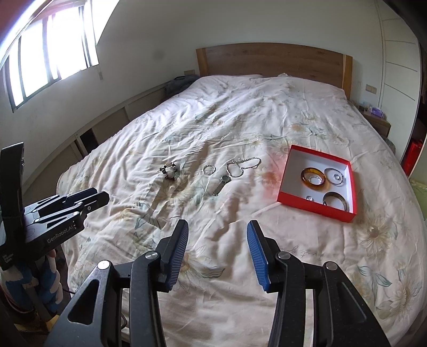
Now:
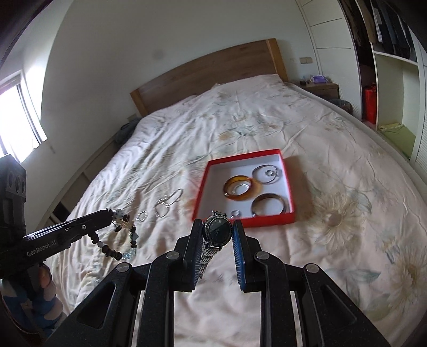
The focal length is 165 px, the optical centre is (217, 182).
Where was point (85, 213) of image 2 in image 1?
[127, 147]
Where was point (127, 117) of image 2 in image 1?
[185, 70]
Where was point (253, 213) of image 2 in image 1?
[324, 204]
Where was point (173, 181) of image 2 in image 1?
[247, 148]
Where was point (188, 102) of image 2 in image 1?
[255, 80]
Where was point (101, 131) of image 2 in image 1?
[155, 74]
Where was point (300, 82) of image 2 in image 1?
[359, 106]
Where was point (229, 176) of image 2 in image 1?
[307, 165]
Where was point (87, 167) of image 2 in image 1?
[130, 103]
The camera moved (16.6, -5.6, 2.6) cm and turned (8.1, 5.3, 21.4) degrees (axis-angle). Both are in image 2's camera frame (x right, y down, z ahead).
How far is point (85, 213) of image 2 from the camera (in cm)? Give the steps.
Match in image 1: (127, 147)
Lens distortion: too large to triangulate
Estimated depth: about 61.7 cm
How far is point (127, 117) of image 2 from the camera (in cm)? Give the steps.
Match in image 1: (185, 70)
Lens distortion: too large to triangulate
Estimated depth: about 192.3 cm
